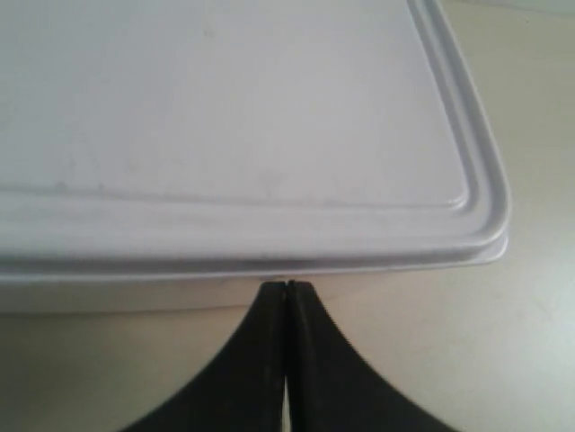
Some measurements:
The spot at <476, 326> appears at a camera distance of 7.5 inches.
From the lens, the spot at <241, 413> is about 2.4 inches away.
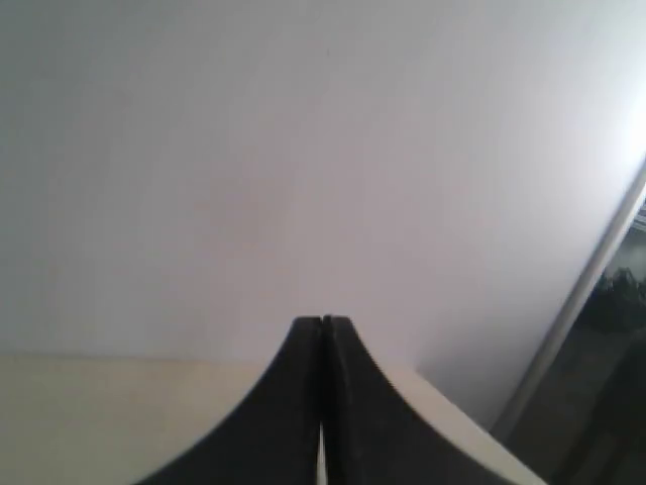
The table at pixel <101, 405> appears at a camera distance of 23.3 inches.
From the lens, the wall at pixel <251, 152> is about 26.1 inches away.
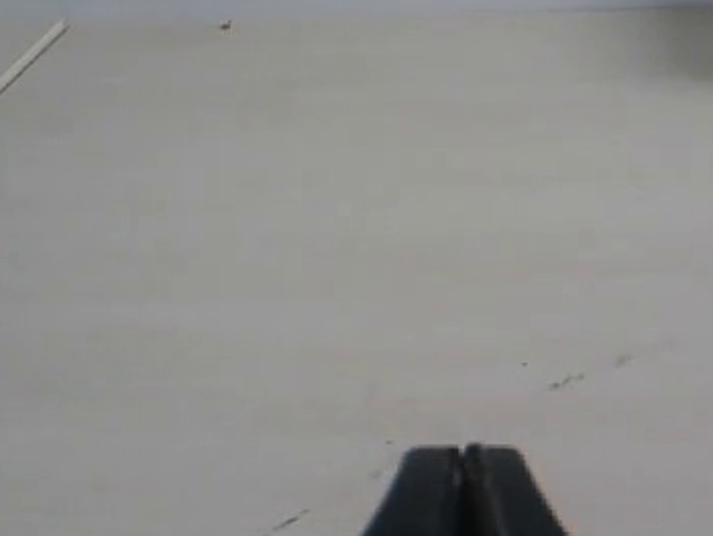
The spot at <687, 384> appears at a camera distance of 14.3 inches.
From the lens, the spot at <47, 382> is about 16.4 inches away.
